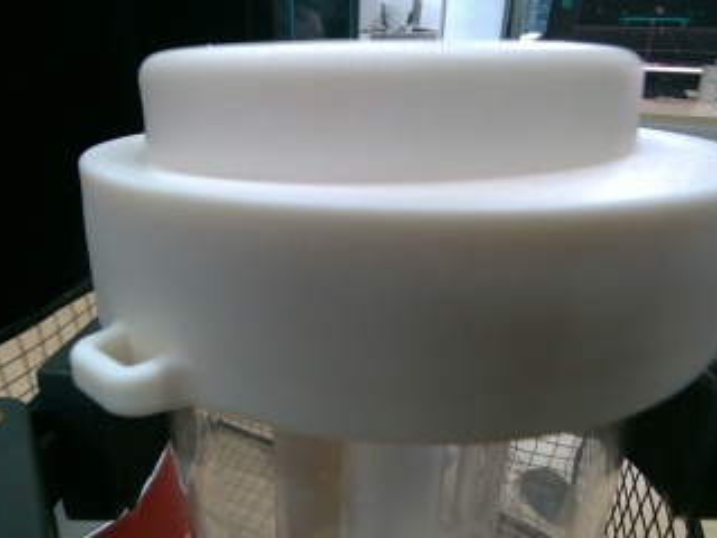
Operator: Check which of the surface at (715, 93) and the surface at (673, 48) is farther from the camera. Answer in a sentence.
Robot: The farther one is the surface at (673, 48).
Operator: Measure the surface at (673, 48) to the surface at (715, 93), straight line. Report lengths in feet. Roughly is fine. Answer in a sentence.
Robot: It comes to 1 ft.
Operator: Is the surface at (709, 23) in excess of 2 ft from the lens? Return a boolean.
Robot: True
